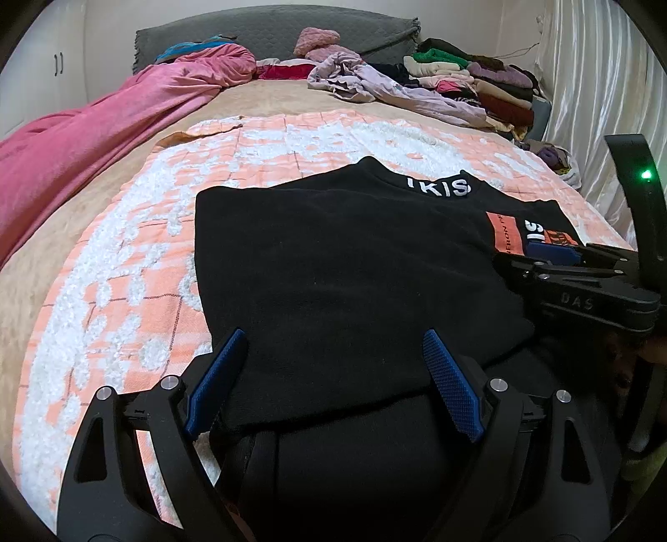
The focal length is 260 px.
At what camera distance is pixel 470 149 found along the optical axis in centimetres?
44.3

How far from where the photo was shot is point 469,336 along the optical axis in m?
0.117

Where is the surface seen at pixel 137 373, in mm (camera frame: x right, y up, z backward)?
(-104, -57, -98)

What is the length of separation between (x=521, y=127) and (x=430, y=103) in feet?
4.312

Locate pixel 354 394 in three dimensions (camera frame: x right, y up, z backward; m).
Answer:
(0.008, -0.050, -0.091)

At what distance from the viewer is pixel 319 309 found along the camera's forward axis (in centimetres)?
11.2

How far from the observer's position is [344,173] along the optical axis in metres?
0.213

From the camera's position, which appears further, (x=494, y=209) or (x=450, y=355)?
(x=494, y=209)

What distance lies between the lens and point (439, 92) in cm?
123.5

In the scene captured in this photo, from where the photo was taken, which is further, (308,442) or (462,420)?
(308,442)

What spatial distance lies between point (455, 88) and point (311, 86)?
997 mm

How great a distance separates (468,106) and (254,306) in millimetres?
898

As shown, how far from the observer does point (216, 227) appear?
151mm

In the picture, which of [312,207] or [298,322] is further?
[312,207]

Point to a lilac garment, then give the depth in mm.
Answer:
(375, 84), 686 mm

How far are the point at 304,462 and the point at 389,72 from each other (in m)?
1.913

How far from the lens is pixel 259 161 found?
27.8 cm

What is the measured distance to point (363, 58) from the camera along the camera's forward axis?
1.370 meters

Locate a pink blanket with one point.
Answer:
(92, 138)
